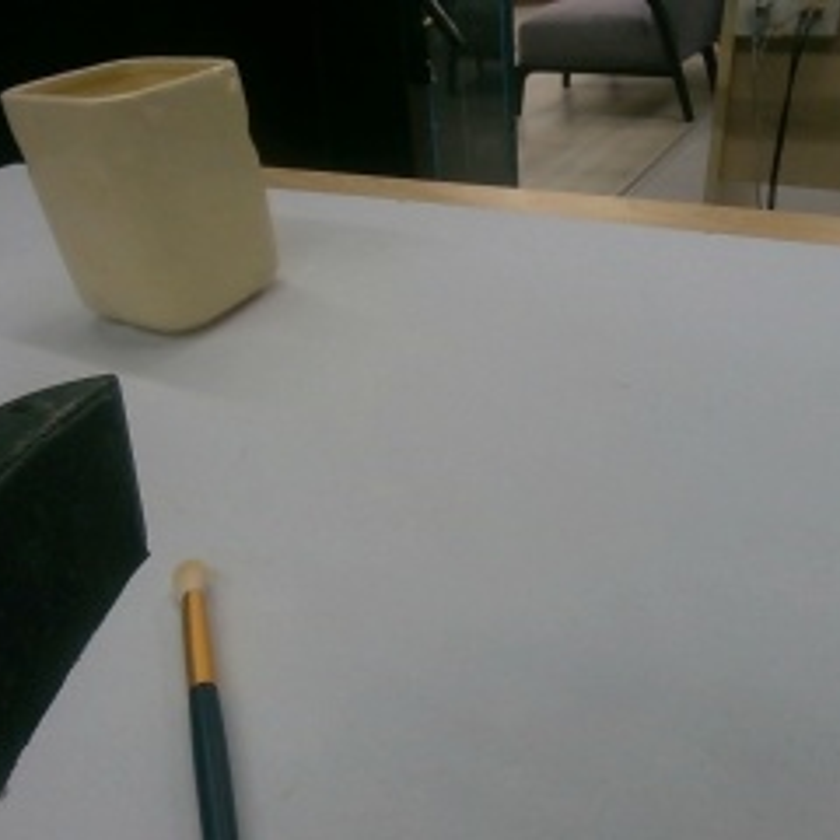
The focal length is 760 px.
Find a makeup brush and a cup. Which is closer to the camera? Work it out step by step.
Makeup brush: at (190, 575), depth: about 22.4 cm
Cup: at (131, 131), depth: about 31.0 cm
Compare the depths: 22.4 < 31.0
Closer: makeup brush
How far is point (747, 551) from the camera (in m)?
0.222
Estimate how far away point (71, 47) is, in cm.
100.4
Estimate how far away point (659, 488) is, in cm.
25.0
